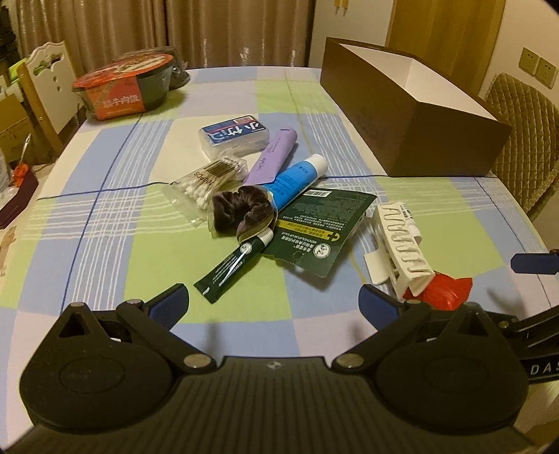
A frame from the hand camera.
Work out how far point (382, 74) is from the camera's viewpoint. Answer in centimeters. 29.5 cm
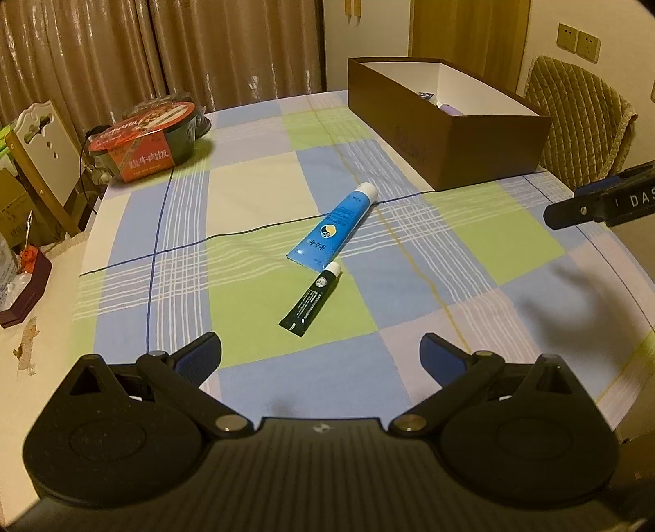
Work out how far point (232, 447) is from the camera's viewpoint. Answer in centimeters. 5.1 cm
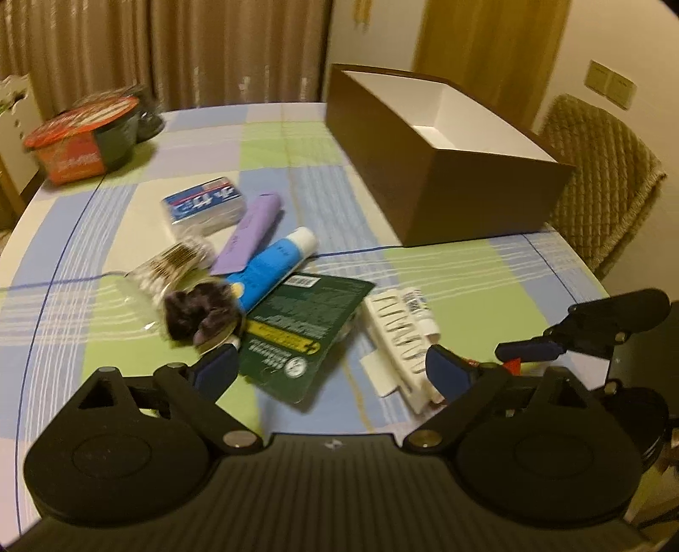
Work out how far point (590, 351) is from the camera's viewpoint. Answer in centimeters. 15.2 cm
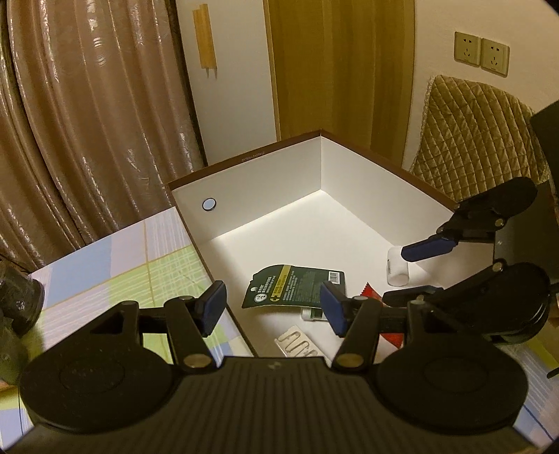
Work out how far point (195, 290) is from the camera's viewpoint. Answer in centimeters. 32.3 cm
